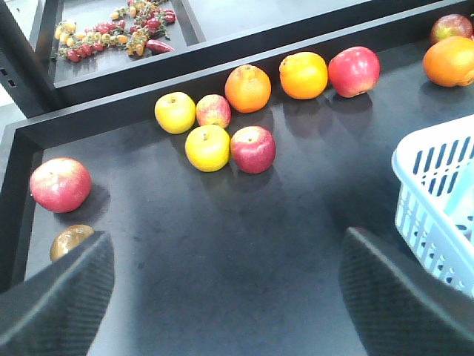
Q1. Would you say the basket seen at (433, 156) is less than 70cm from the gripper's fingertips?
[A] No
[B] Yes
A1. B

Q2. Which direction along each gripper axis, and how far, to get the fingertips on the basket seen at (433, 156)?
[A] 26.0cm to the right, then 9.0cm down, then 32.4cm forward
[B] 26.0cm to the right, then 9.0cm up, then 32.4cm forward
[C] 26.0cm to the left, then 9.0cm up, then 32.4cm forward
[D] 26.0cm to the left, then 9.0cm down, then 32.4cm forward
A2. A

